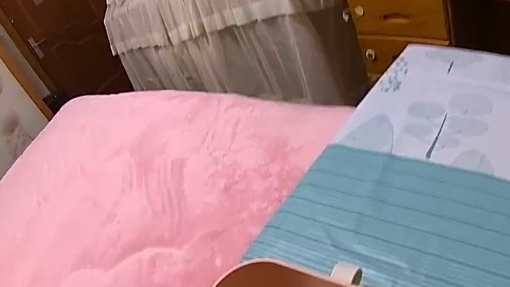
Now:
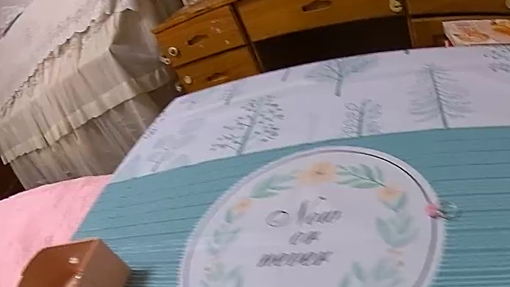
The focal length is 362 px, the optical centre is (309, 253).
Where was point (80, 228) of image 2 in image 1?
[291, 206]
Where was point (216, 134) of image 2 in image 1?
out of view
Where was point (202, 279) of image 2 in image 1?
out of view
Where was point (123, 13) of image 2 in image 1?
out of view
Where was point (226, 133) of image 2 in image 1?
out of view
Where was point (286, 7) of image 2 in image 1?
out of view
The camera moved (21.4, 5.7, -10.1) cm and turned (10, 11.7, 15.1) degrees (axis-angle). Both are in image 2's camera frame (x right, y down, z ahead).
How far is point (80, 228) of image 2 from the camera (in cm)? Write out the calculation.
In image 1: (291, 206)
Lens distortion: too large to triangulate
Depth by eye ≈ 39.4 cm
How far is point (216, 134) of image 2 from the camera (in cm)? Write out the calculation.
In image 1: out of view, so can't triangulate
Depth by eye ≈ 41.1 cm
